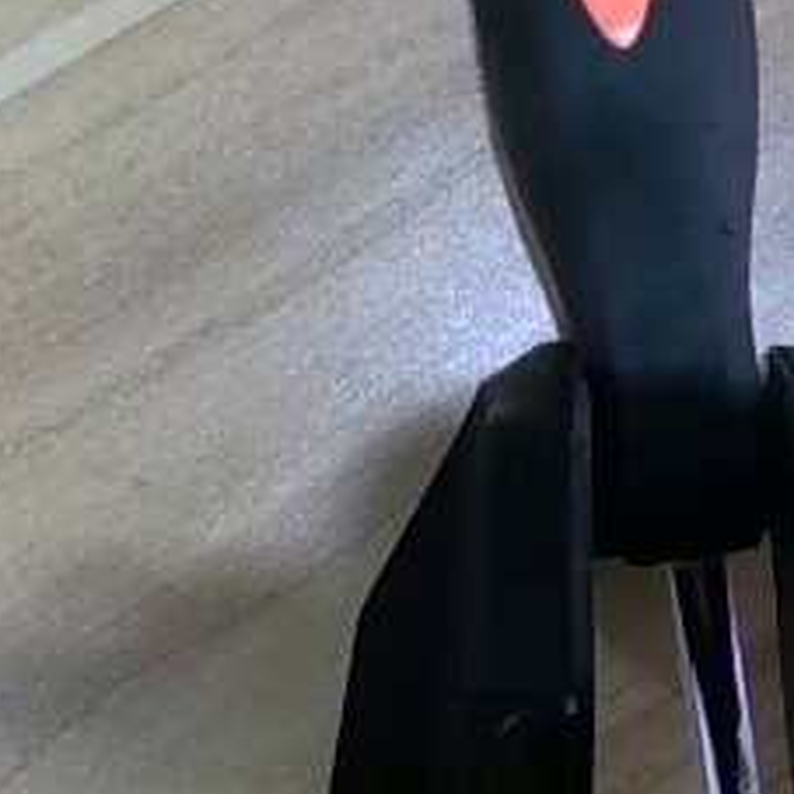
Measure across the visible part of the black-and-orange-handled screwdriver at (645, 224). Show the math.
True span: about 1.8 cm
Endpoints: (531, 241), (749, 209)
Span in pixels = sqrt((749 - 531)^2 + (241 - 209)^2) = 220 px
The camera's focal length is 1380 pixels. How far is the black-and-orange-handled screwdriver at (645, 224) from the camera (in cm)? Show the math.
Distance = focal length * true span / span in pixels = 1380 * 1.8 / 220 = 11.3 cm
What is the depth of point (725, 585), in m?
0.115
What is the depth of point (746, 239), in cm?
11.3
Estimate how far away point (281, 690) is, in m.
0.121
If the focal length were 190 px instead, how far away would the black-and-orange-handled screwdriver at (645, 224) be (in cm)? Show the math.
Distance = focal length * true span / span in pixels = 190 * 1.8 / 220 = 1.6 cm
